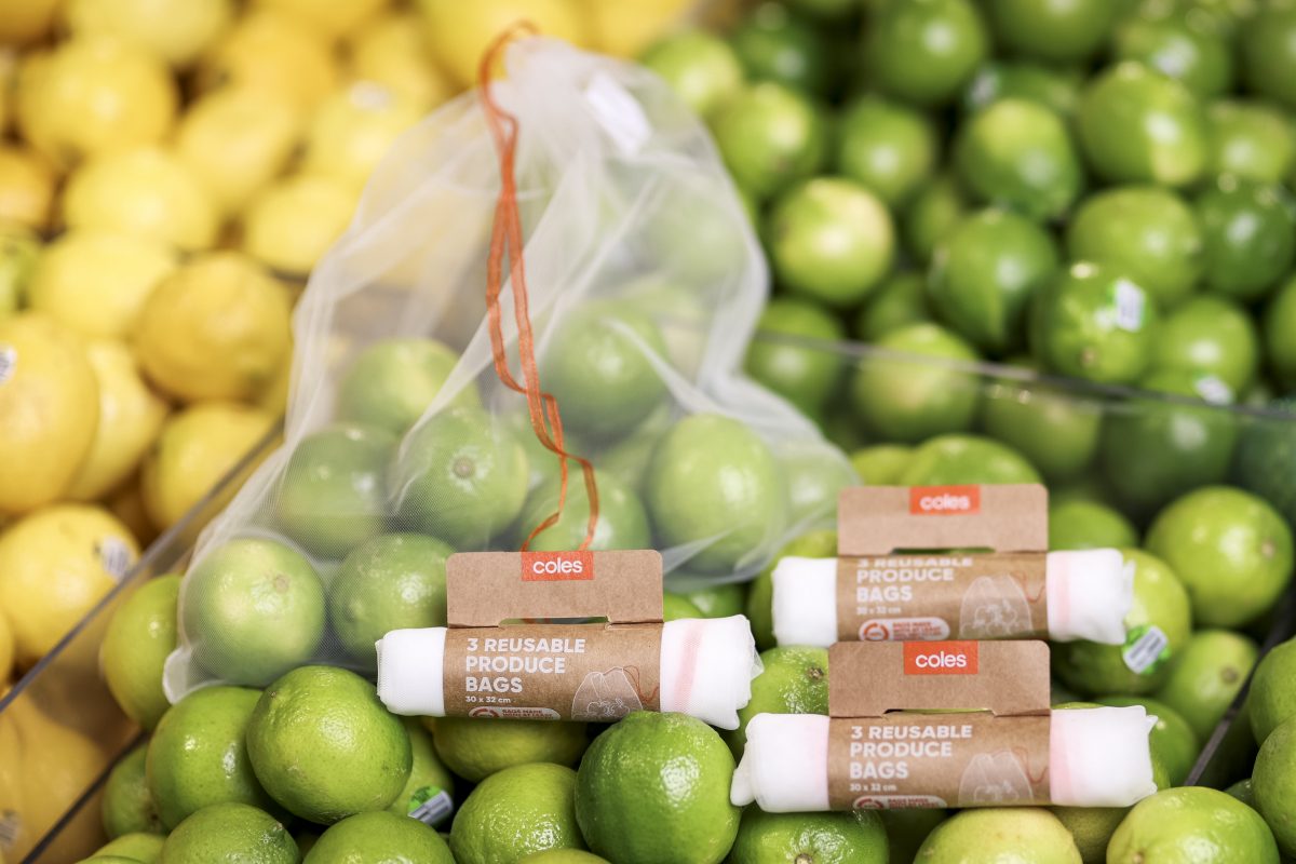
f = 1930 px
Q: How far away does the lime located at x=326, y=745 sit from the point where this was shot? Roughly is fine.
A: 619 mm
Q: Range to the brown cardboard label located at x=937, y=760? Roughly is fine.
A: 607 mm
Q: How far would I have to move to get from the brown cardboard label located at x=937, y=760 to the lemon located at x=117, y=421 in a straight line? Roughly is fine.
A: 381 mm
Q: how far apart pixel x=248, y=113 and the lime located at x=326, y=745
Roughly is fine.
A: 453 mm
Q: Camera-to-lemon located at x=117, y=421 range? Roughly is fine.
A: 799 mm
